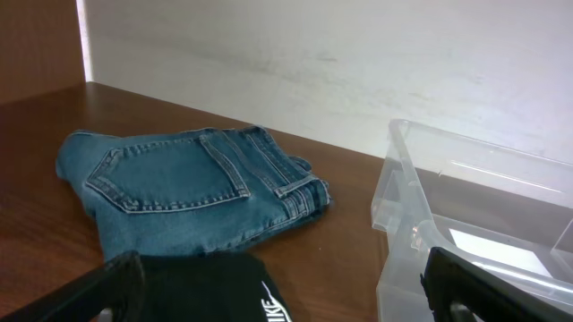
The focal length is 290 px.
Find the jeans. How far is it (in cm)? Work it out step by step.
Position in the image: (193, 192)
Opposite edges: (78, 195), (326, 189)
Size in the image = √((326 - 78)² + (195 - 189)²) = 248 px
Real size ≈ 28.0 cm
Distance from the camera = focal length · real size / size in the image = 290 · 28.0 / 248 = 32.7 cm
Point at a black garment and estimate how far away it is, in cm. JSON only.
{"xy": [218, 287], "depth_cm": 24.5}
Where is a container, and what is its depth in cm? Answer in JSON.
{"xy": [472, 198], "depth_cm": 44.7}
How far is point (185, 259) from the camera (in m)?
0.26
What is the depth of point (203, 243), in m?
0.28
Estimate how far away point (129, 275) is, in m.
0.09
